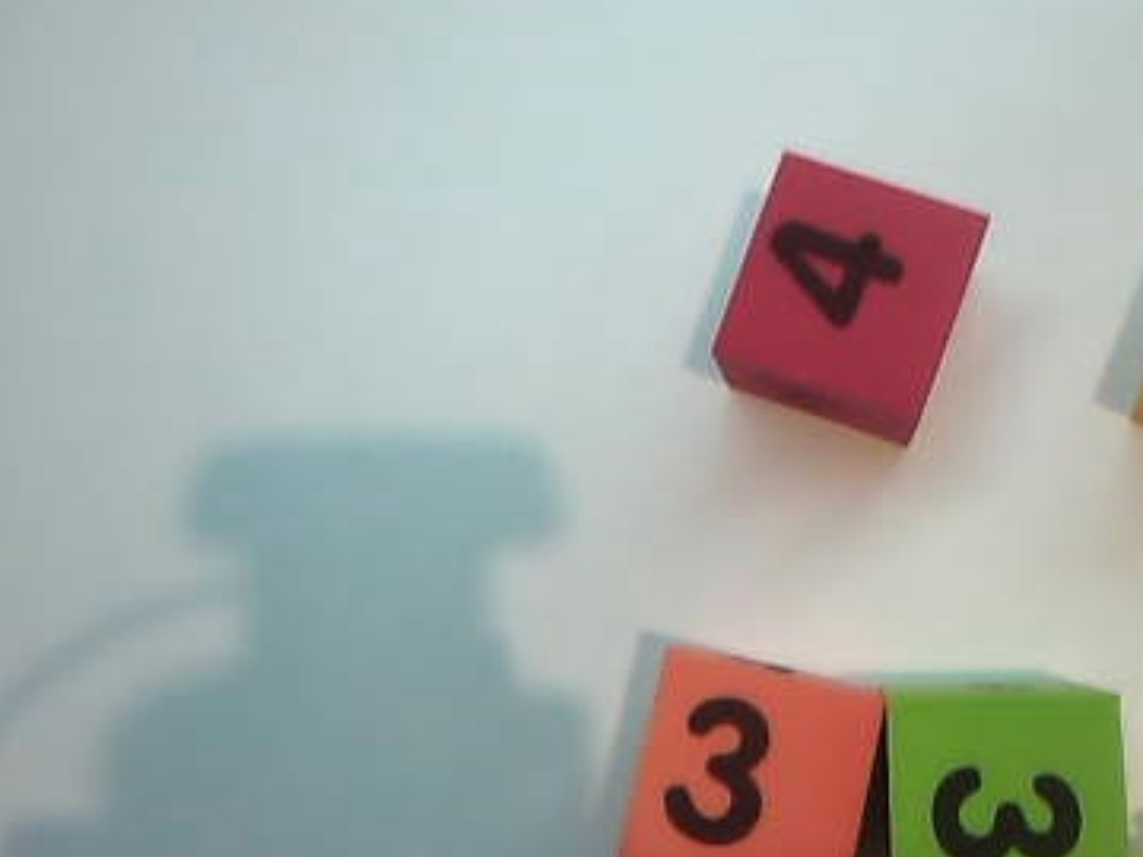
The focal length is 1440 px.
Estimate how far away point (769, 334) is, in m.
0.329
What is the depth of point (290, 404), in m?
0.387
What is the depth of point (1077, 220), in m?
0.379
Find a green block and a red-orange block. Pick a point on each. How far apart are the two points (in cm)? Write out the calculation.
Green block: at (1004, 772), depth ≈ 31.3 cm
Red-orange block: at (757, 757), depth ≈ 31.7 cm
Difference across the image ≈ 5.4 cm
Depth difference = 31.7 - 31.3 = 0.4 cm
Distance = √(difference across the image² + depth difference²) = √(5.4² + 0.4²) = 5.4 cm
